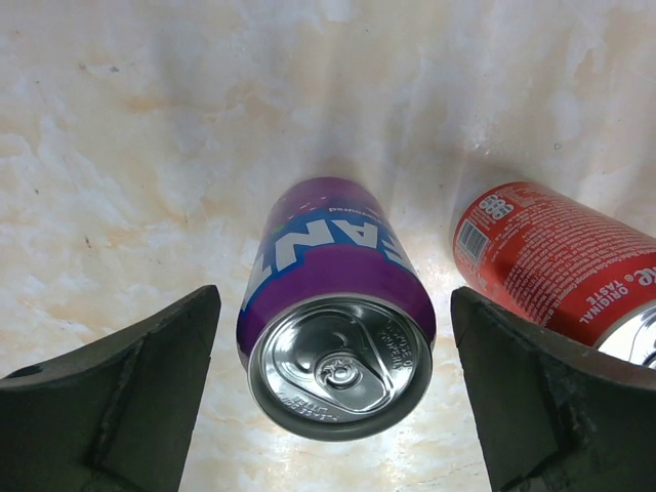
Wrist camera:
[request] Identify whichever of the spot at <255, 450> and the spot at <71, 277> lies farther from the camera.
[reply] spot at <255, 450>
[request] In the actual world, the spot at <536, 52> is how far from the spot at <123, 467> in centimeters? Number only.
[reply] 22.5
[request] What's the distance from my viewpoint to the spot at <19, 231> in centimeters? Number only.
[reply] 21.2
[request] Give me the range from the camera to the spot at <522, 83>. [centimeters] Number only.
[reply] 19.5
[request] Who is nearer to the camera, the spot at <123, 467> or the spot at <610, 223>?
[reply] spot at <123, 467>
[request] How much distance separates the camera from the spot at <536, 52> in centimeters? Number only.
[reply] 18.9
